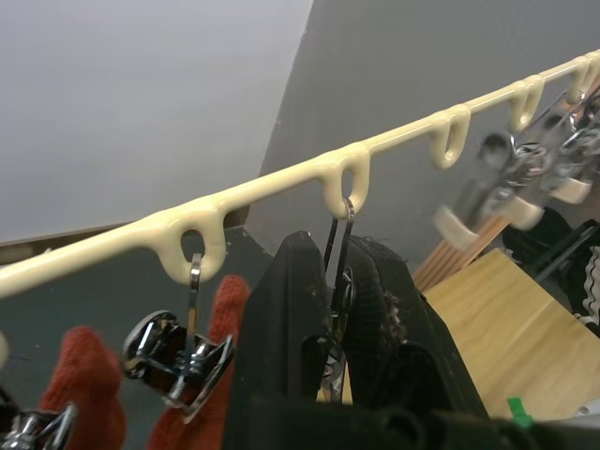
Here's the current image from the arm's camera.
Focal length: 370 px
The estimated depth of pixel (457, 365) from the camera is 2.5 in.
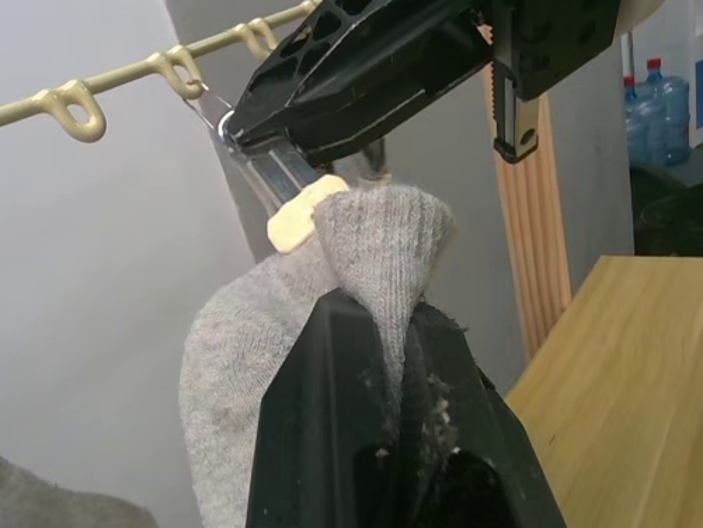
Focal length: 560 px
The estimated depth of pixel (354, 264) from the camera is 3.3 in.
